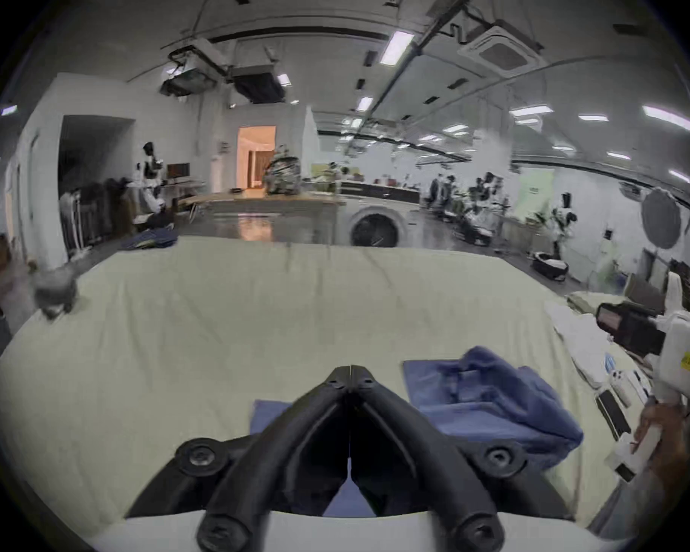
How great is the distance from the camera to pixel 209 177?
179.08 inches

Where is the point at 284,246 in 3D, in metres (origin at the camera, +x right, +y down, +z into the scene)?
(-0.247, -0.118, 0.844)

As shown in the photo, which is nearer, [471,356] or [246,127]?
[471,356]

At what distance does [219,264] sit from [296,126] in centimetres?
610.5

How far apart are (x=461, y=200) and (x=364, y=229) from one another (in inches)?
238.94

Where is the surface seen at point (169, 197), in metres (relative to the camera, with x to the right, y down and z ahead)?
(-4.195, -1.851, 3.795)

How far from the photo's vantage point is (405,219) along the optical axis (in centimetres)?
144.0

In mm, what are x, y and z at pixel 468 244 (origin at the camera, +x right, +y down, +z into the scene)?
(2508, -625, 3862)

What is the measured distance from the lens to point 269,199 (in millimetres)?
1094

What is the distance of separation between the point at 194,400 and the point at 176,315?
22.7 cm

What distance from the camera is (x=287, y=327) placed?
40.6 cm

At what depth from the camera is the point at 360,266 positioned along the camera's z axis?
0.72 meters

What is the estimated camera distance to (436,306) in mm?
529

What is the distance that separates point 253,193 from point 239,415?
4.280 ft

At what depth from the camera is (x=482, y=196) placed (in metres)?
3.56

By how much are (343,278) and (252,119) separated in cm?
659.3

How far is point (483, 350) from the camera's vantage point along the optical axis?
12.38 inches

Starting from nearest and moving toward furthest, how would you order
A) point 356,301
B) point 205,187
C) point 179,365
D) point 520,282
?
1. point 179,365
2. point 356,301
3. point 520,282
4. point 205,187

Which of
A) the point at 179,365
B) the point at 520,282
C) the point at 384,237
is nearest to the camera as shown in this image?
the point at 179,365

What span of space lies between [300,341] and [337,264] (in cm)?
38.7

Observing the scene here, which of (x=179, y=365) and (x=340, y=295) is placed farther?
(x=340, y=295)

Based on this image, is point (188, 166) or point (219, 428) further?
point (188, 166)

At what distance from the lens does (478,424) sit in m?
0.23
